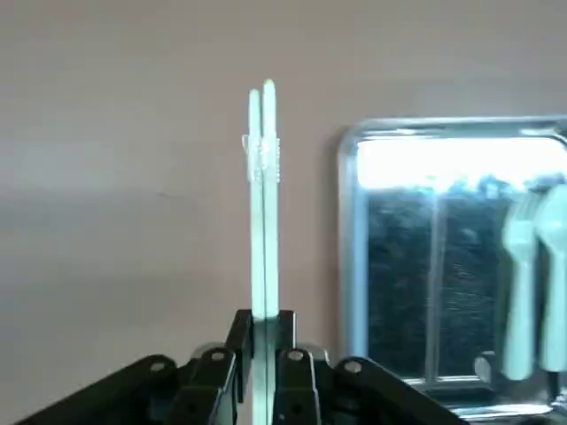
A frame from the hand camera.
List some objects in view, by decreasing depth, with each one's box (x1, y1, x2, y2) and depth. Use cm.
pale green plastic fork: [502, 191, 540, 381]; 27.7 cm
silver metal tray: [339, 117, 567, 423]; 27.6 cm

